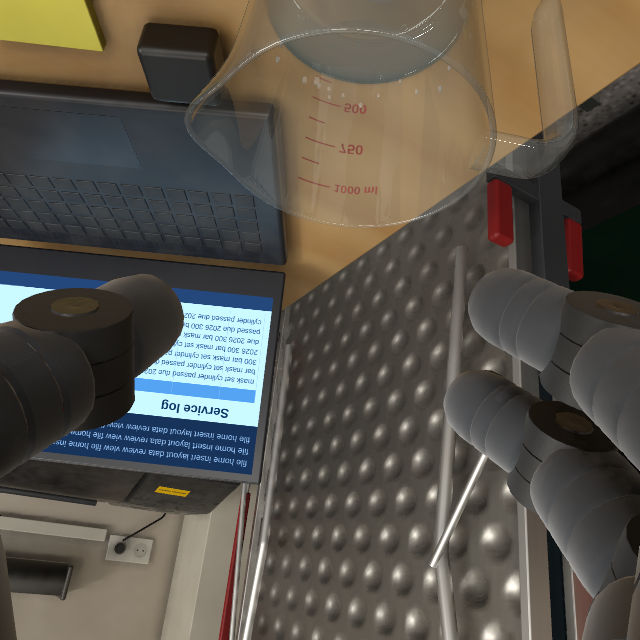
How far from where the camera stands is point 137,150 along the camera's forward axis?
1.507ft

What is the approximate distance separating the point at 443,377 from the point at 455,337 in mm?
93

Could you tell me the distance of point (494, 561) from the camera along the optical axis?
775mm

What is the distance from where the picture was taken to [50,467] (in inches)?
56.41

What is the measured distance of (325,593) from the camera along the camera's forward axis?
1098 millimetres

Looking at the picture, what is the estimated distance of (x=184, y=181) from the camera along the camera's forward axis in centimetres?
49.1

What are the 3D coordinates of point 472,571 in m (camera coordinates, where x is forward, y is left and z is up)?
(0.804, -0.218, -0.359)

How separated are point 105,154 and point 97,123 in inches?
1.46

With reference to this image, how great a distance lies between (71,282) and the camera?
611 millimetres

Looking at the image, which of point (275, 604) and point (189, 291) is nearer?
point (189, 291)

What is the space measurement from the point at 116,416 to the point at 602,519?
0.10m

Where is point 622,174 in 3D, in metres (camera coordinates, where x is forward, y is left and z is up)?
(1.299, -0.698, 0.336)

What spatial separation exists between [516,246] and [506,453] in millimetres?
818

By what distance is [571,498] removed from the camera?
0.385ft

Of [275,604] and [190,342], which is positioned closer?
[190,342]

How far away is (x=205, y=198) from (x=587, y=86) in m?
0.32

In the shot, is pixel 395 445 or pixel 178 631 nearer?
pixel 395 445

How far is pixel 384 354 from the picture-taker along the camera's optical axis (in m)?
1.16

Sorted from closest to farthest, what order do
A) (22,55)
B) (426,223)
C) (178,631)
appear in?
1. (22,55)
2. (426,223)
3. (178,631)

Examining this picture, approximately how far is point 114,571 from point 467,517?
1.51 m

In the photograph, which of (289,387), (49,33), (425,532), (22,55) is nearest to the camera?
(49,33)

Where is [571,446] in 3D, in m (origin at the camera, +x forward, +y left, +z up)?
(0.127, -0.056, -0.028)

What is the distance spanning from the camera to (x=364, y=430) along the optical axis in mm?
1146
